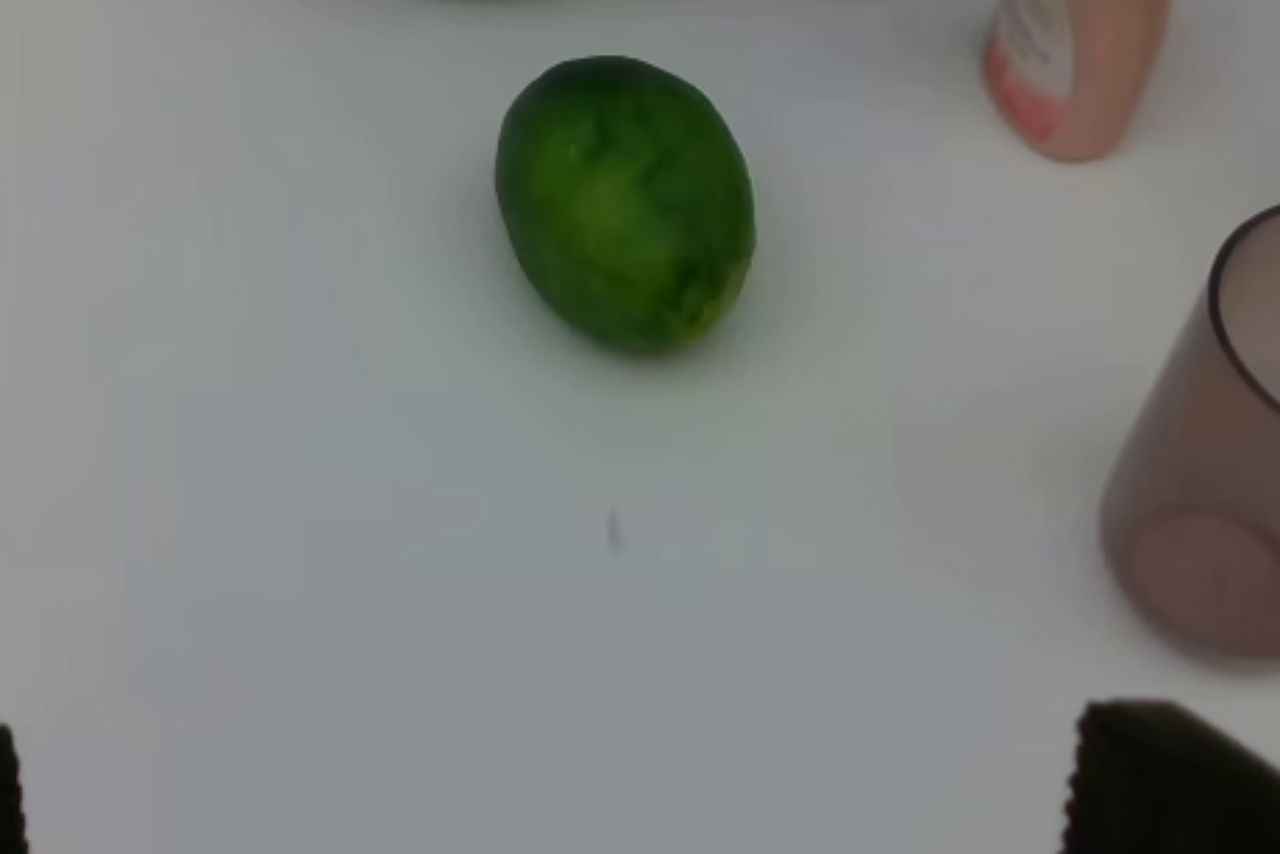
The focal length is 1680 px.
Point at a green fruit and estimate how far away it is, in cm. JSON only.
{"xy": [627, 201], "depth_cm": 42.1}
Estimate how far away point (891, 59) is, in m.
0.521
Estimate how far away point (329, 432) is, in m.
0.439
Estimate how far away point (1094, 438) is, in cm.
43.9
